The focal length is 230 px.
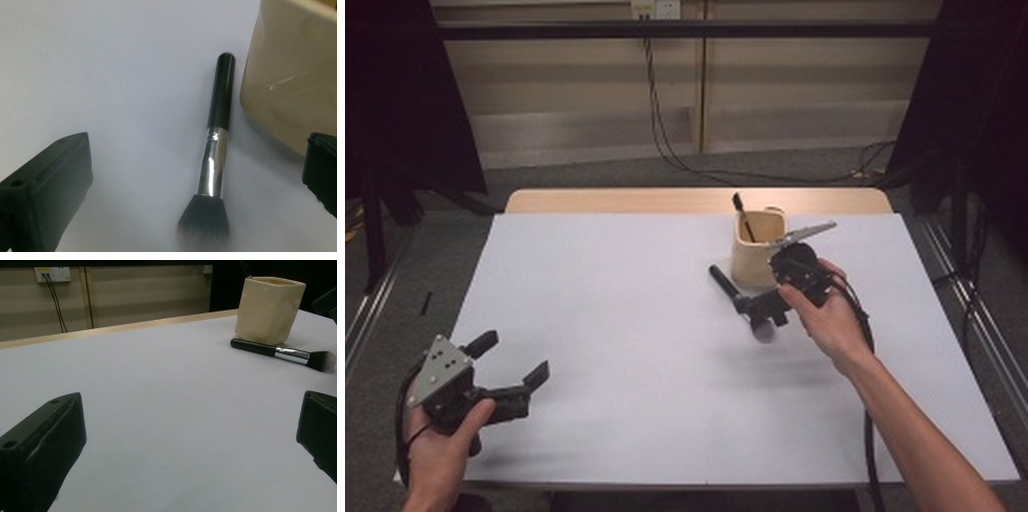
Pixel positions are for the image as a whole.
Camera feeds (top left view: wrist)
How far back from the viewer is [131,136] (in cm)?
19.5

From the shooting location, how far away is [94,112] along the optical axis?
0.212m

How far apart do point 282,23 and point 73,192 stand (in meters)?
0.108

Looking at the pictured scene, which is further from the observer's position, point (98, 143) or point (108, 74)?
point (108, 74)

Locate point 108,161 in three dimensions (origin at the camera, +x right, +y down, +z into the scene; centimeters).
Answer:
(-4.9, 2.9, 18.9)

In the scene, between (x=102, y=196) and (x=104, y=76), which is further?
(x=104, y=76)

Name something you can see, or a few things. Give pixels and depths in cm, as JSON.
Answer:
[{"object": "brush", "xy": [215, 158], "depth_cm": 15.9}, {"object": "beige cup", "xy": [322, 79], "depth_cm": 10.1}]

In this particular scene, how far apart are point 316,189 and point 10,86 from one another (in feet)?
0.908

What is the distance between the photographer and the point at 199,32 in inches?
9.27

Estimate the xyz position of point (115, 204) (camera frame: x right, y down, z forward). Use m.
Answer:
(-0.040, 0.059, 0.173)

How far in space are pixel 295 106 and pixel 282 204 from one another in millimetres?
72

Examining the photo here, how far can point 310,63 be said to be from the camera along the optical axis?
0.100 m

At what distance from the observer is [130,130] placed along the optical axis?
0.198 m

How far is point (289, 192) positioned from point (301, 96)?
0.076 metres

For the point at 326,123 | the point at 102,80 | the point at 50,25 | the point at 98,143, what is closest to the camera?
the point at 326,123

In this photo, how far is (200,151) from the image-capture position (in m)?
0.180

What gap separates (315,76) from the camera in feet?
0.335

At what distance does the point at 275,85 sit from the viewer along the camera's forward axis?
5.04 inches
